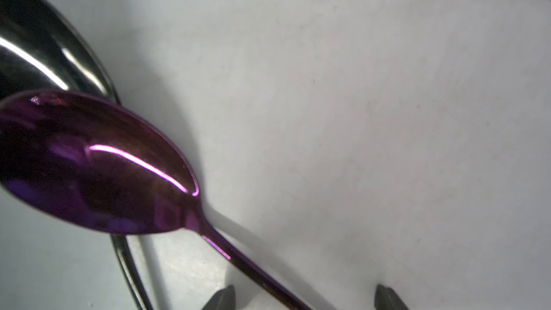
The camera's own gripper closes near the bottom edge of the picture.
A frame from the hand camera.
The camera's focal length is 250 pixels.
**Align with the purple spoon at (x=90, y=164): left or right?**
left

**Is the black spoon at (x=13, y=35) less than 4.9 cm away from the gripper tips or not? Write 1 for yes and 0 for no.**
0

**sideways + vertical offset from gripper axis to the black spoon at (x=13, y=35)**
7.8 cm left, 8.6 cm up

